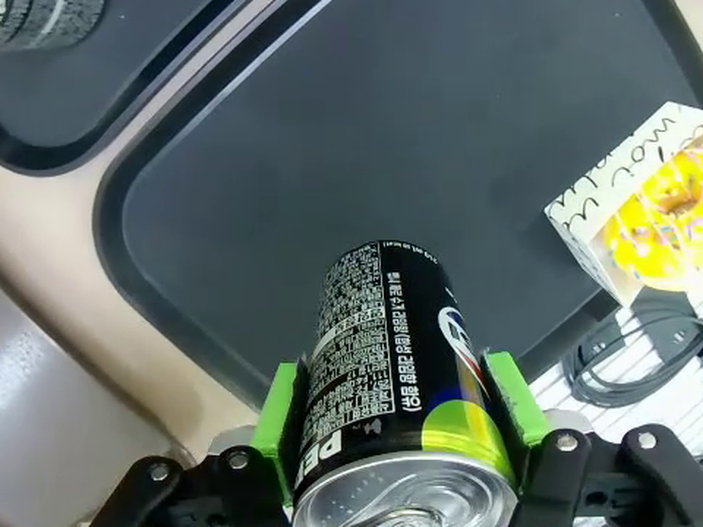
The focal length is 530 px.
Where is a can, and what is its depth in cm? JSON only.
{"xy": [403, 479], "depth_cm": 9.4}
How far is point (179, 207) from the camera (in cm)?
27.3
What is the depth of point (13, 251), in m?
0.270
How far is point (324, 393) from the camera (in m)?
0.120
